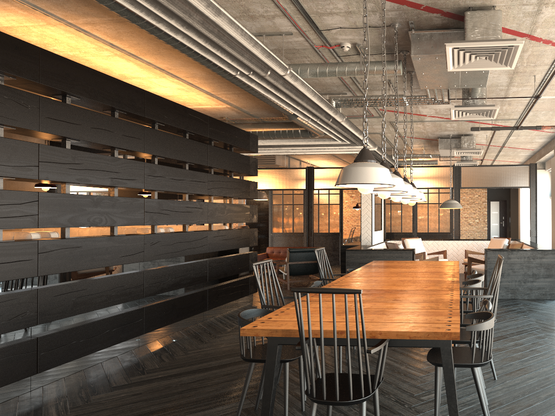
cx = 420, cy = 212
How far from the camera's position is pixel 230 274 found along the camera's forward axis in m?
6.62

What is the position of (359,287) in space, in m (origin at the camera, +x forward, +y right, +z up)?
(3.71, -0.50, -0.62)

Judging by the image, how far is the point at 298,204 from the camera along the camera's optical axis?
13.2 meters

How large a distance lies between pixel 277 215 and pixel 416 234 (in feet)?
13.6

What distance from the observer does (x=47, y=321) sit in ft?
12.1

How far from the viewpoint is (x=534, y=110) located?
289 inches

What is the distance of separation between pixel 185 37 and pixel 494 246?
7906 millimetres

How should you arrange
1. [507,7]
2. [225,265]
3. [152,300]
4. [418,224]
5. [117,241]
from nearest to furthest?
[507,7] → [117,241] → [152,300] → [225,265] → [418,224]

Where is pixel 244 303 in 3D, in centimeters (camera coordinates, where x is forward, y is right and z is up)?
(717, -279, -144)

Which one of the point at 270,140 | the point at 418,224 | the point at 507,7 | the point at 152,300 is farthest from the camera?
the point at 418,224

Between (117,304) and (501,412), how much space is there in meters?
3.80

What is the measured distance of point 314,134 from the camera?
7.49 metres

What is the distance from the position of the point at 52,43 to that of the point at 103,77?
2.49 feet

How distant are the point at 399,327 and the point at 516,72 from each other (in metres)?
4.01

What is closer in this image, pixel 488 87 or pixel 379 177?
pixel 379 177

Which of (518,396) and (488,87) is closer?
(518,396)

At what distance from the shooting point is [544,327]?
5577 millimetres

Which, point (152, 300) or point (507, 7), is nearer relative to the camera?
point (507, 7)

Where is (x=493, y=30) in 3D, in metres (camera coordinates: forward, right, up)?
(3.66, 0.59, 1.48)

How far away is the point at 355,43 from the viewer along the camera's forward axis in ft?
14.7

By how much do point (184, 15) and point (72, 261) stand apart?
8.02ft

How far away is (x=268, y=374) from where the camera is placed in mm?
2596

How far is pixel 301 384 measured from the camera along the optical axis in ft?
10.4
